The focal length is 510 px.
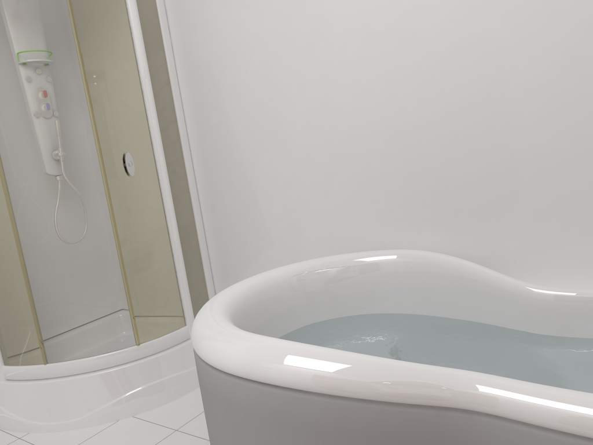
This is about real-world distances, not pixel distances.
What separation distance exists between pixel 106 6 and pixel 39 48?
2.24 ft

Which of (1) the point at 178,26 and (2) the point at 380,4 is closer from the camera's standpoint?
(2) the point at 380,4

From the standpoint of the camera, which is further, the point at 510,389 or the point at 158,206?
the point at 158,206

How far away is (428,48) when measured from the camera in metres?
1.83

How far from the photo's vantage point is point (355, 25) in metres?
1.97

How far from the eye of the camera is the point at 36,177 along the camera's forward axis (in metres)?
2.84

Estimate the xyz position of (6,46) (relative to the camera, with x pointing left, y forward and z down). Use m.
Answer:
(1.54, 2.73, -0.93)

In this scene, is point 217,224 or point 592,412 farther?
point 217,224

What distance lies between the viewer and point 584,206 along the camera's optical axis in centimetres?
165

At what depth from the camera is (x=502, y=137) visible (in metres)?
1.74

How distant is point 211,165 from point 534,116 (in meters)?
1.49

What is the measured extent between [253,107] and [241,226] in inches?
23.0

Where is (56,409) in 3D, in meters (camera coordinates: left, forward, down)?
(1.06, 2.28, 0.83)

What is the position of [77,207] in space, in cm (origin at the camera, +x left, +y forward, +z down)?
(129, 303, -9)

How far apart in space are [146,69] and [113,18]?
0.25 meters

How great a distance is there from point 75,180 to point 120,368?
4.15 ft

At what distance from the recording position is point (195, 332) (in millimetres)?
1428

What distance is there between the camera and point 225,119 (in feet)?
8.02

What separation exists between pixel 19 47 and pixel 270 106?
4.53ft

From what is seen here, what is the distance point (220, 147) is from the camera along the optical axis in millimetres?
2501

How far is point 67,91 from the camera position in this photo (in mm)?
2998

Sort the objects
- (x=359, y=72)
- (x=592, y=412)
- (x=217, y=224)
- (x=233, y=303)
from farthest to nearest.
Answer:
(x=217, y=224) > (x=359, y=72) > (x=233, y=303) > (x=592, y=412)

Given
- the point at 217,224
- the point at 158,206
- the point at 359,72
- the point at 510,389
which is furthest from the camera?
the point at 217,224
